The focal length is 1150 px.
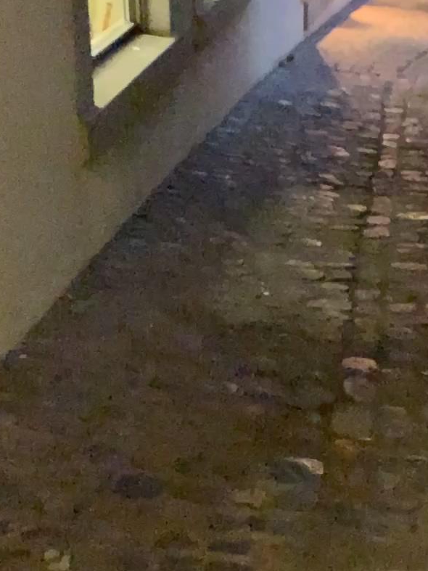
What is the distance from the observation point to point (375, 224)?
12.9 feet

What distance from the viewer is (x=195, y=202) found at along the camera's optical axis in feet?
13.5

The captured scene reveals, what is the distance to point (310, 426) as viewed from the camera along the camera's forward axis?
105 inches

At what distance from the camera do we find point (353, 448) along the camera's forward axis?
2.58m

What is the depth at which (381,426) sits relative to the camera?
2664mm

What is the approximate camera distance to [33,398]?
2.76m

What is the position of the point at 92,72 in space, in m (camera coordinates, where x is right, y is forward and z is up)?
(-0.37, 3.54, 0.65)

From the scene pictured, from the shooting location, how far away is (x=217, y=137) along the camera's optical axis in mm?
4916

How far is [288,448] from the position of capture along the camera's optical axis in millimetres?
2587

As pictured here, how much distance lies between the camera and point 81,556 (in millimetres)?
2229

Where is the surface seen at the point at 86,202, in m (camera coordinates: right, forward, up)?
(-0.38, 3.51, 0.25)
